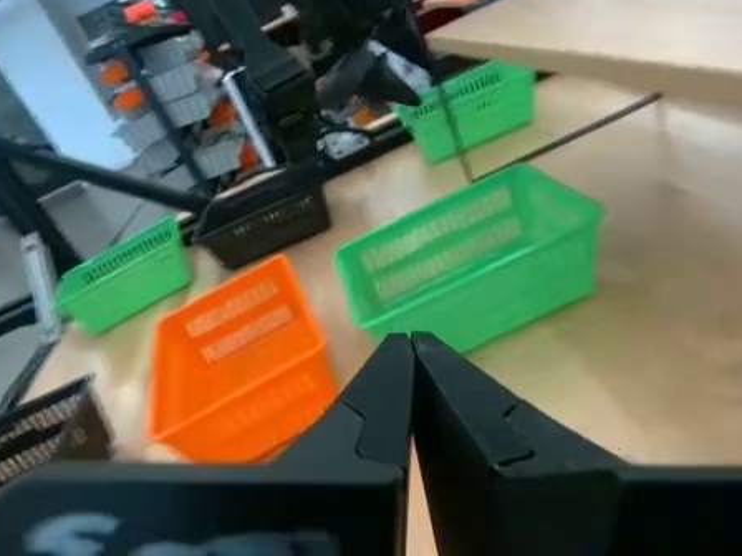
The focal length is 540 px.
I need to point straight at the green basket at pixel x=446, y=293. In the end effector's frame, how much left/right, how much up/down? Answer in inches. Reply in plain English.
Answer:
It's 1.5 inches to the right and 2.5 inches down in the gripper's frame.
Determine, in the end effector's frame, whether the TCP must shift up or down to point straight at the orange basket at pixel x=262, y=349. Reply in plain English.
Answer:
The gripper should go down.
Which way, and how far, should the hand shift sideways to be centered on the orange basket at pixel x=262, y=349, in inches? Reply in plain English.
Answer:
It's 3.3 inches to the left.
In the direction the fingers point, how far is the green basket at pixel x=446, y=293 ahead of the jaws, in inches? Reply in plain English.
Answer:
Around 6.8 inches to go.
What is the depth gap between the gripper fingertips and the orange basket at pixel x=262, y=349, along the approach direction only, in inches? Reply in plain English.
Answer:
It's 10.5 inches.
